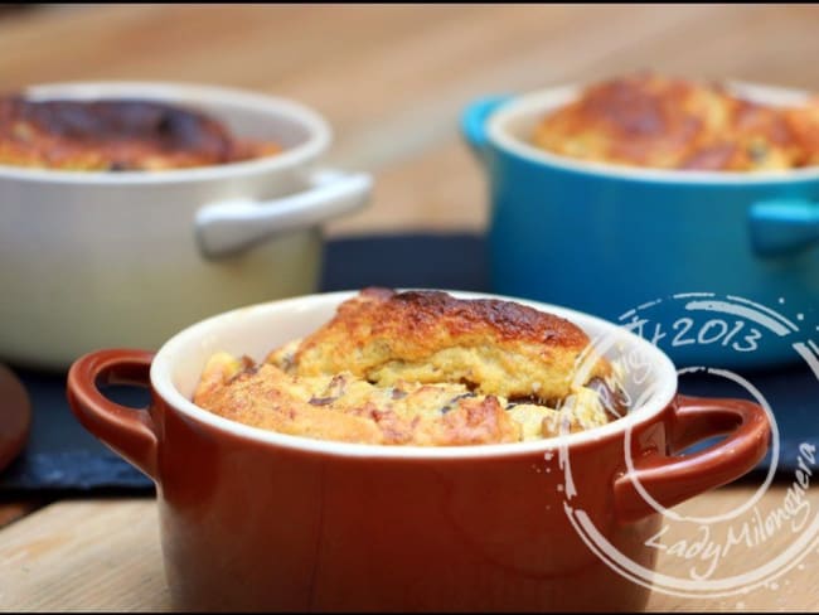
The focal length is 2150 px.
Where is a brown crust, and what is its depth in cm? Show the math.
Location: (679, 126)
Edge pixels: (541, 121), (818, 129)
Apparent span = sqrt((818 - 541)^2 + (129 - 121)^2) = 277 px
Actual span ≈ 7.8 cm
Distance from the camera = focal length * actual span / apparent span = 2150 * 7.8 / 277 = 60.5 cm
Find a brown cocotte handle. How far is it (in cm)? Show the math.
Location: (699, 464)
Edge pixels: (615, 508), (762, 408)
Apparent span = sqrt((762 - 615)^2 + (508 - 408)^2) = 178 px
Actual span ≈ 3.4 cm
Distance from the camera = focal length * actual span / apparent span = 2150 * 3.4 / 178 = 41.1 cm
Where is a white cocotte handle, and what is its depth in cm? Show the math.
Location: (279, 212)
Edge pixels: (197, 238), (372, 183)
Apparent span = sqrt((372 - 197)^2 + (238 - 183)^2) = 183 px
Actual span ≈ 4.8 cm
Distance from the camera = focal length * actual span / apparent span = 2150 * 4.8 / 183 = 56.4 cm
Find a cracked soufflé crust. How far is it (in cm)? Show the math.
Location: (420, 376)
Edge pixels: (200, 379), (609, 372)
Apparent span = sqrt((609 - 200)^2 + (379 - 372)^2) = 409 px
Actual span ≈ 8.3 cm
Distance from the camera = focal length * actual span / apparent span = 2150 * 8.3 / 409 = 43.6 cm
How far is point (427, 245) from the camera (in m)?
0.671
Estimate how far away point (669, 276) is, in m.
0.563
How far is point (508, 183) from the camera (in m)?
0.600
